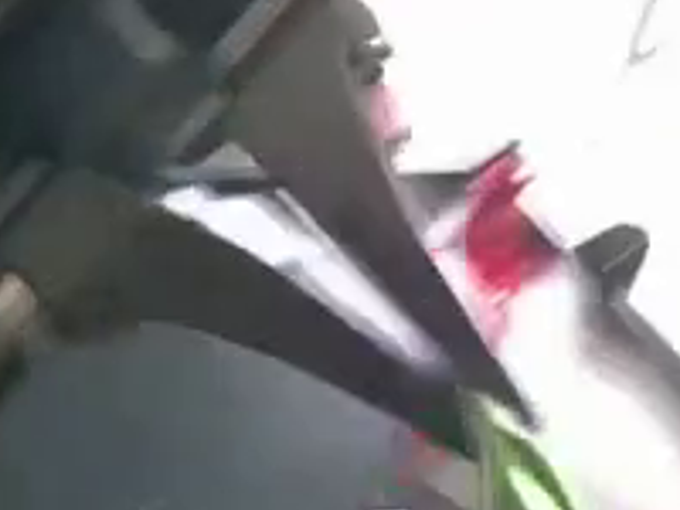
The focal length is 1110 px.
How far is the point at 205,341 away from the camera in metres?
0.572

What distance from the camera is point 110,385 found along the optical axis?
53.5 centimetres

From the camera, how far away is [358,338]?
0.188m

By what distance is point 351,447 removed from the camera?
0.530 metres

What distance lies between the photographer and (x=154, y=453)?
505 millimetres

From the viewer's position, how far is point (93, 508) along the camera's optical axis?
0.474 metres

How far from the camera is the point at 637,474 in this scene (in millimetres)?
551

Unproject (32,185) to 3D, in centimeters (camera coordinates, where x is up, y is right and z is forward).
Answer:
(1.0, -4.7, 18.3)

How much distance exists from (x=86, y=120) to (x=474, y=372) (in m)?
0.077

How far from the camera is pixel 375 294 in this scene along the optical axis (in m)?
0.194

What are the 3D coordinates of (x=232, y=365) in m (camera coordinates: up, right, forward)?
(-0.056, -0.051, 0.561)

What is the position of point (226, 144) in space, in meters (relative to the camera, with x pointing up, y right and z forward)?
(0.018, -0.018, 0.193)

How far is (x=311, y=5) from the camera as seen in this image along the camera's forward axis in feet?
0.611
